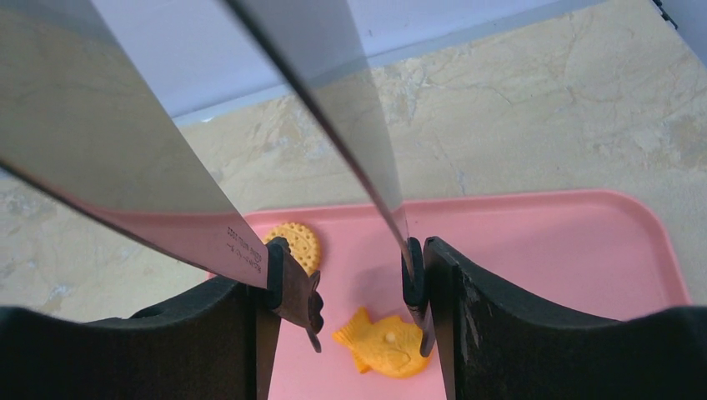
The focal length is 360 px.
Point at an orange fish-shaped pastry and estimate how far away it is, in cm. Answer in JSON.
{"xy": [381, 342], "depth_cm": 22.4}
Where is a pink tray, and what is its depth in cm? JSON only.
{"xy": [575, 245], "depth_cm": 23.3}
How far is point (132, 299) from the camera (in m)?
0.287
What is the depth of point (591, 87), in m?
0.280
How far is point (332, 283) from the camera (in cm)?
25.5
